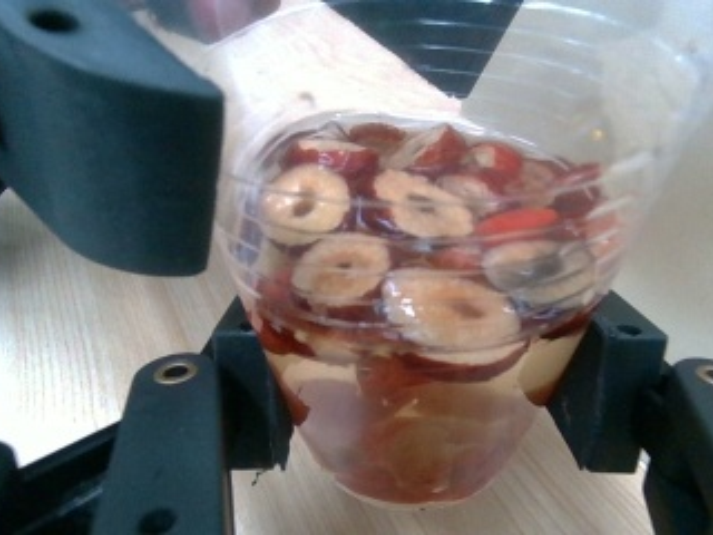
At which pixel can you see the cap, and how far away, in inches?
I can't tell, because I don't see any cap.
